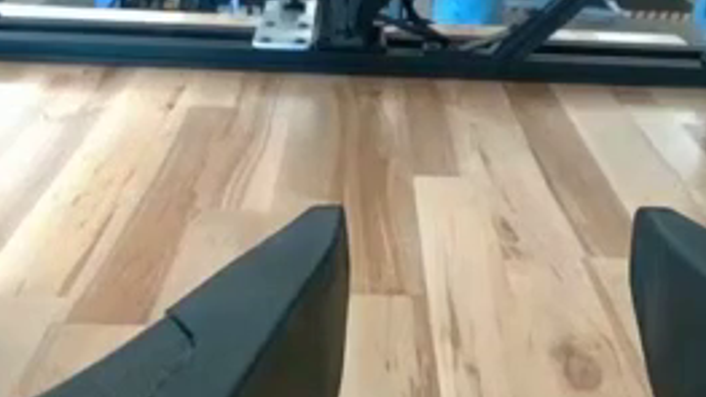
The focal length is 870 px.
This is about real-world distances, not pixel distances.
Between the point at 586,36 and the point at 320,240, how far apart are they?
0.784m

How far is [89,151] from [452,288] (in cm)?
27.5

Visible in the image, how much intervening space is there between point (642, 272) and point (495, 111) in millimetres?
602

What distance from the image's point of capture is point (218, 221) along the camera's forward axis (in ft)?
1.684

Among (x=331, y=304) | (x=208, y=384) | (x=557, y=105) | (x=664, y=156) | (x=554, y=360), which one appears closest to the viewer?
(x=208, y=384)

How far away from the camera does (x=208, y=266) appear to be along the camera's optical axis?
1.534ft

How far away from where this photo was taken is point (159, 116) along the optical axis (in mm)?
649

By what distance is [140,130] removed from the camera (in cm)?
62.7

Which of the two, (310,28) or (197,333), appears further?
(310,28)

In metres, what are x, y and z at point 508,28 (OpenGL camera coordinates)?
(0.144, 0.157, -0.781)

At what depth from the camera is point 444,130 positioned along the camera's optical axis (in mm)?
651

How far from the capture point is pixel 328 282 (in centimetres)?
9.1

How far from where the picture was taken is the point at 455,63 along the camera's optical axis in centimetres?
75.4

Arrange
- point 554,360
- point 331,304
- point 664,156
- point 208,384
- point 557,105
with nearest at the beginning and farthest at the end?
1. point 208,384
2. point 331,304
3. point 554,360
4. point 664,156
5. point 557,105

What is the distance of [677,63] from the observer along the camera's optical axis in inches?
30.05

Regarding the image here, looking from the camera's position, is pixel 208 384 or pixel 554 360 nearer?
pixel 208 384

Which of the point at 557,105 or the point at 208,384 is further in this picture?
the point at 557,105

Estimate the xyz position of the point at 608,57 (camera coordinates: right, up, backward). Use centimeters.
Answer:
(23.4, 12.9, -77.2)

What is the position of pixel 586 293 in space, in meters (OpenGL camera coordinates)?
(0.122, -0.049, -0.451)

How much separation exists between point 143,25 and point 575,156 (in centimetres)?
42.1

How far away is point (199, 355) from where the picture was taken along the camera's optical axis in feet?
0.227

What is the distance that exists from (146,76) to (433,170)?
0.915ft

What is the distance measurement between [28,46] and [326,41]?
0.253 meters
